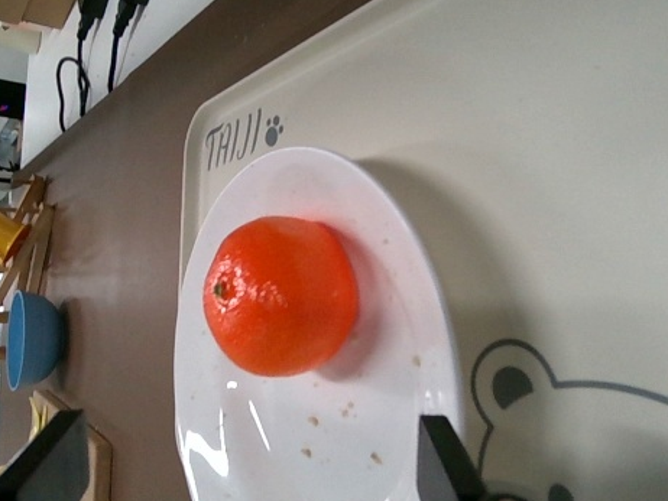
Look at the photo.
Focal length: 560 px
Prompt: Tell me the distance between the camera and the point at <433, 416>.
Options: 105 centimeters | 55 centimeters | 15 centimeters | 28 centimeters
Response: 15 centimeters

Prompt: Find the distance between the point at <350, 90> and the camera.
Options: 29 centimeters | 13 centimeters | 19 centimeters | 9 centimeters
Response: 29 centimeters

Prompt: Are the camera and the point at <317, 134> more than 60 centimeters apart?
Options: No | Yes
Response: No

Prompt: Which sits closer to the camera, the point at <626, 33> or the point at <210, 65>, in this frame?
Options: the point at <210, 65> | the point at <626, 33>
Response: the point at <626, 33>

Prompt: Which one's nearer, the point at <64, 314> or the point at <557, 153>?
Options: the point at <557, 153> | the point at <64, 314>
Response: the point at <557, 153>

Prompt: distance the point at <626, 33> and the point at <64, 314>
Options: 74 centimeters | 126 centimeters
Response: 74 centimeters

Prompt: I want to know how far the point at <317, 134> is from the point at <210, 65>.
Options: 8 centimeters | 17 centimeters
Response: 17 centimeters

